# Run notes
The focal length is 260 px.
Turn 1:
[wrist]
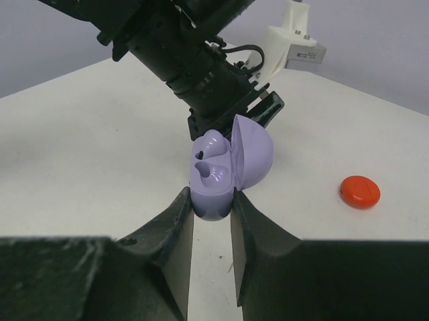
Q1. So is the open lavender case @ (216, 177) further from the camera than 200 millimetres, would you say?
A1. No

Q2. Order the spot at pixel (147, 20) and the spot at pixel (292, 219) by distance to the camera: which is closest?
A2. The spot at pixel (147, 20)

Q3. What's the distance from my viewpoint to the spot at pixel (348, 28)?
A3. 526 millimetres

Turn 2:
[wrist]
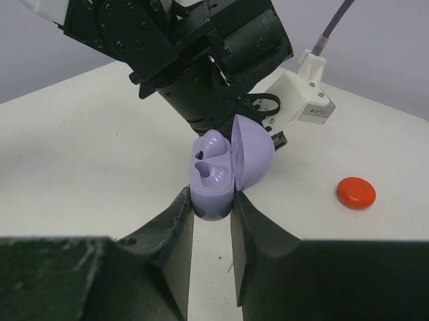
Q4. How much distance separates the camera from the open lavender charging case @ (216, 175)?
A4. 116 millimetres

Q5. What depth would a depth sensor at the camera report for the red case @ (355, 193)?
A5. 350 millimetres

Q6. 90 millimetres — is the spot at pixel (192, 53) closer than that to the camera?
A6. No

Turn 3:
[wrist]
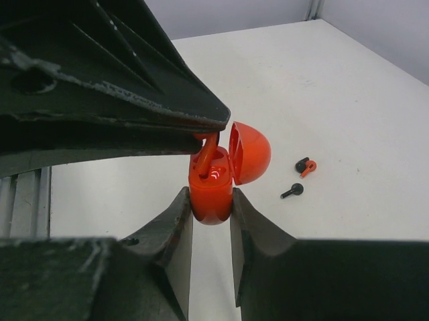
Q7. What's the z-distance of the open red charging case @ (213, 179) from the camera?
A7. 117 millimetres

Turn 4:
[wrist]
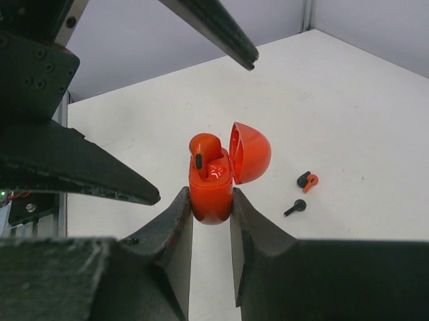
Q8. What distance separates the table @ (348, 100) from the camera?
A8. 493 millimetres

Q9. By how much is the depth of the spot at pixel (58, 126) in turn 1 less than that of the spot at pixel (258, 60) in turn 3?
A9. 81 millimetres

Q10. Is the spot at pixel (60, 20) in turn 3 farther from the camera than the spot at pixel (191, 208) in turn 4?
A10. No

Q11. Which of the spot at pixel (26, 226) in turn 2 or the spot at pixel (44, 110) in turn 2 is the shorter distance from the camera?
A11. The spot at pixel (26, 226) in turn 2

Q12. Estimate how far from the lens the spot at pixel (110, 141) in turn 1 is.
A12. 455 millimetres

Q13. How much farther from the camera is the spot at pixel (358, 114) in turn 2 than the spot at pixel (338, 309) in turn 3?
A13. 477 millimetres

